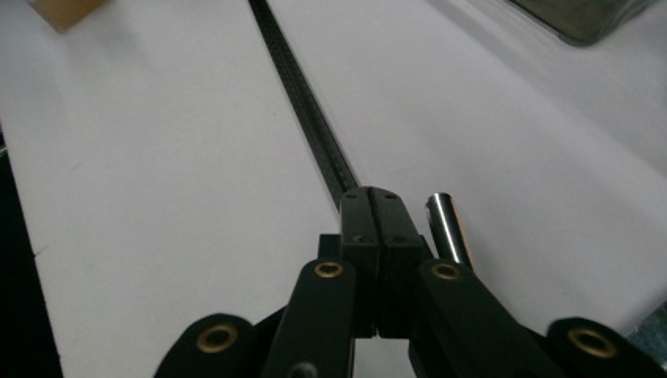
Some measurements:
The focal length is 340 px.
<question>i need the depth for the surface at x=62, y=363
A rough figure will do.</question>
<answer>Looks like 136 mm.</answer>
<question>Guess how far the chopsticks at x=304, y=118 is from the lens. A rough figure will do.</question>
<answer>165 mm from the camera.</answer>
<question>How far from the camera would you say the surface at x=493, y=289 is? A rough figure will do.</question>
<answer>I'd say 124 mm.</answer>
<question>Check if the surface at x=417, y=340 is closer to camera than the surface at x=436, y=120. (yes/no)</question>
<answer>yes</answer>
